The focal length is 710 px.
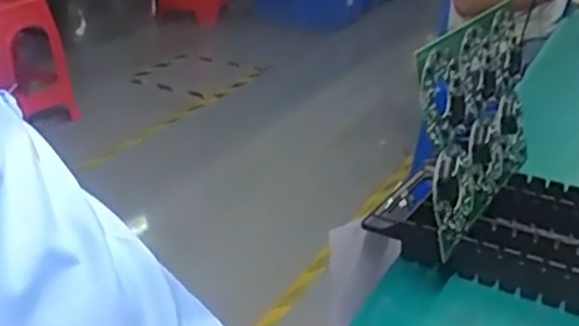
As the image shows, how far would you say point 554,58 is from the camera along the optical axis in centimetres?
115.3

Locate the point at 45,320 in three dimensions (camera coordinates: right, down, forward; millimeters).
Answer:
(-97, 63, 286)

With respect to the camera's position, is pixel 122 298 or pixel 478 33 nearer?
pixel 122 298

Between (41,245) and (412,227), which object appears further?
(412,227)

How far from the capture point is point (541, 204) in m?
0.556

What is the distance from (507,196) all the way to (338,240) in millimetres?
145

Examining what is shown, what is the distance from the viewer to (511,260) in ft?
1.608

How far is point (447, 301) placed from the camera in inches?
19.47

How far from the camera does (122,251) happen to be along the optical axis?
1.080 feet

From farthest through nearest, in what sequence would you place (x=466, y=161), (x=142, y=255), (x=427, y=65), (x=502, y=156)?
(x=502, y=156)
(x=466, y=161)
(x=427, y=65)
(x=142, y=255)

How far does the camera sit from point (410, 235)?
0.527 m

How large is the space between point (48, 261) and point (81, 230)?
25mm

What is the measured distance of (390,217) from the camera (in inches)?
22.11

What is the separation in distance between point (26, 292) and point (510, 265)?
33.2cm

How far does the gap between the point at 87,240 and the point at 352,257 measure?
292 millimetres

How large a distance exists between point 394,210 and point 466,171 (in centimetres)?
8.3

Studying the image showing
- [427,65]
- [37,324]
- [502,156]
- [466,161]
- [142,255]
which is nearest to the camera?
[37,324]

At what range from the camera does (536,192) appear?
56.9cm

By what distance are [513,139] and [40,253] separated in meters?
0.417

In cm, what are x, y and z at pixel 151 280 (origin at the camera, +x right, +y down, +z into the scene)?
(-6.3, 5.4, 32.8)

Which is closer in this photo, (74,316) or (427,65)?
(74,316)

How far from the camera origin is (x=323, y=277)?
1657 millimetres

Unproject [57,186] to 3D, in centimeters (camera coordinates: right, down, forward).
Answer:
(-10.2, 1.0, 31.6)
